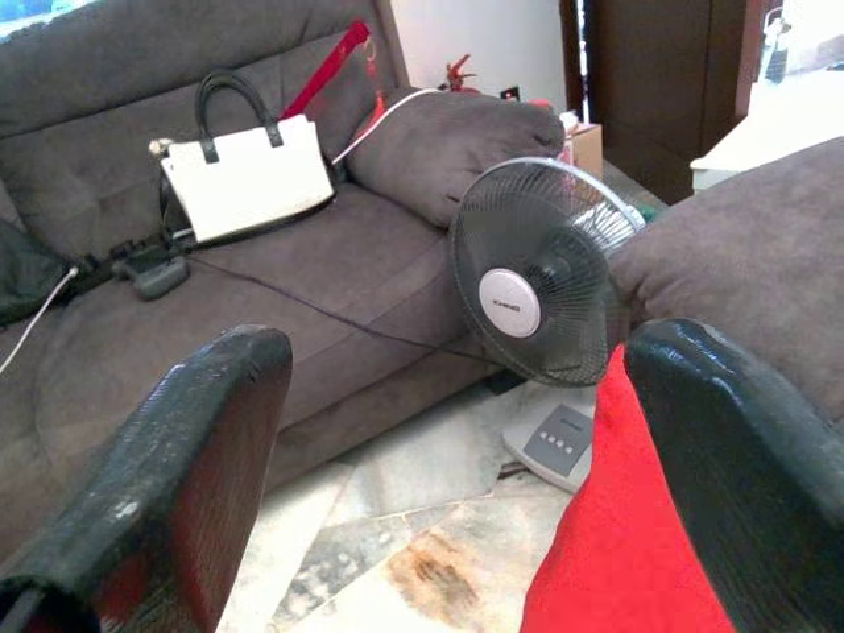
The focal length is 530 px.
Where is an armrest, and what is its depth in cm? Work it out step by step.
Pixel: (423, 157)
Opposite edges: (381, 195), (520, 103)
Size in the image = sqrt((520 - 381)**2 + (195 - 103)**2) = 167 px
Real size ~ 31.0 cm
Distance = focal length * real size / size in the image = 530 * 31.0 / 167 = 98.4 cm
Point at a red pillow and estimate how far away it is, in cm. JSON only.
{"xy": [620, 570], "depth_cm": 42.9}
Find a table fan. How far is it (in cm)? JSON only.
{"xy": [537, 227], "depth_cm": 69.3}
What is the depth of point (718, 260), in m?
0.434
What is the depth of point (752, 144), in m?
1.110
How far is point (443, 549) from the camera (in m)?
0.890
